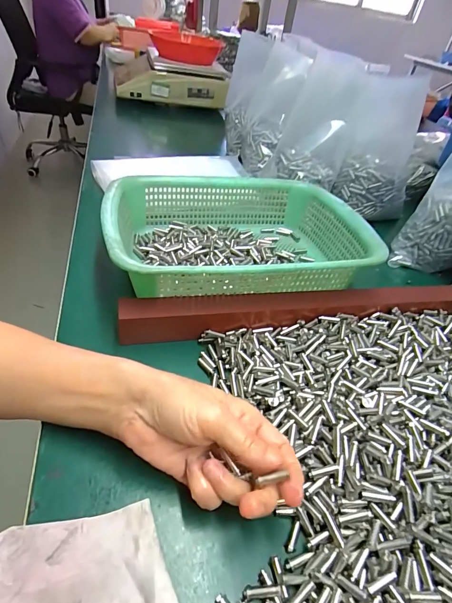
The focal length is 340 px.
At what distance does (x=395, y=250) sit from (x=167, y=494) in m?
0.47

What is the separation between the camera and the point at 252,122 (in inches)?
26.35

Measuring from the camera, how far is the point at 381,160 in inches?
23.24

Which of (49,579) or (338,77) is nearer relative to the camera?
(49,579)

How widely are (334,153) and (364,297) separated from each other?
13.37 inches

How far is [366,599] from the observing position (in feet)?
0.62

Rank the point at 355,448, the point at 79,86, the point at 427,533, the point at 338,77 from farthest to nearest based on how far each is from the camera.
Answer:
the point at 79,86, the point at 338,77, the point at 355,448, the point at 427,533

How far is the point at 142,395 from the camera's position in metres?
0.22

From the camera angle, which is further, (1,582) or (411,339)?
(411,339)

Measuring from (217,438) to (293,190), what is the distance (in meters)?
0.40

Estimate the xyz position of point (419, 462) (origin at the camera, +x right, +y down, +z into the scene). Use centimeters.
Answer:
(14.1, 11.7, 24.6)

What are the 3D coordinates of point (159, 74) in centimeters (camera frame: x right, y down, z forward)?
(-18.7, -63.5, 94.2)

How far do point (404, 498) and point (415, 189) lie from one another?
0.65 m

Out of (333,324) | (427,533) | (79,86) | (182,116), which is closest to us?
(427,533)

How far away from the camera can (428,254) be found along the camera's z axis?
1.613 ft

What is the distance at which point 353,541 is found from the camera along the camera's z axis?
0.708ft

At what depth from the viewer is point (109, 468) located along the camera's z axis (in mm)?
240

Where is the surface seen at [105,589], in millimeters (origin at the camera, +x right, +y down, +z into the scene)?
(-67, 161, 189)

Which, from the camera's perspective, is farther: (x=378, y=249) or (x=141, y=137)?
(x=141, y=137)

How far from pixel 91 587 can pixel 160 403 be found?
0.342ft

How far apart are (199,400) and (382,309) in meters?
0.26

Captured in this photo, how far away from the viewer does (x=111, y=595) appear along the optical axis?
0.19 metres

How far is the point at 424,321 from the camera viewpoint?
39.0 centimetres
